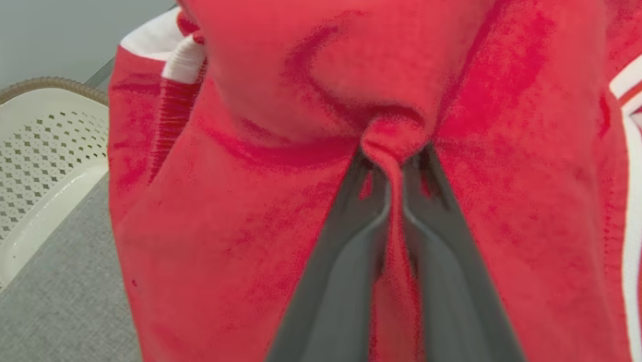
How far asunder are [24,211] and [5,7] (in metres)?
0.250

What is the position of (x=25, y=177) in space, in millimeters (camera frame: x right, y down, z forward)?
(-347, -6, 576)

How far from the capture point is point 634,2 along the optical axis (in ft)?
0.472

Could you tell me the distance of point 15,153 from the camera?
1.807 feet

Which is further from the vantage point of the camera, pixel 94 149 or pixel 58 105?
pixel 94 149

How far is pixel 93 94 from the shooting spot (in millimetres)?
525

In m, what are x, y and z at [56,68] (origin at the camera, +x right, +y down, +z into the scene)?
(-0.306, -0.132, 0.548)

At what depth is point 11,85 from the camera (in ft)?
1.691

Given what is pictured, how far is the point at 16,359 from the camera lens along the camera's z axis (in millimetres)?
183

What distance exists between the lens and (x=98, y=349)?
0.178 m

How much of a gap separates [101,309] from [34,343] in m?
0.026

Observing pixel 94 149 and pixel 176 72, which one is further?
pixel 94 149

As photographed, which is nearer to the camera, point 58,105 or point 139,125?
point 139,125

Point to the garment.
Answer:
(436,31)

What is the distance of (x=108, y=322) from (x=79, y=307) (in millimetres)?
14

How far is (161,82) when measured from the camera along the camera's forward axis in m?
0.177

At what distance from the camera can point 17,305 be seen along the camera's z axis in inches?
7.63

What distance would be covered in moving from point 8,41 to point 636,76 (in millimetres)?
565
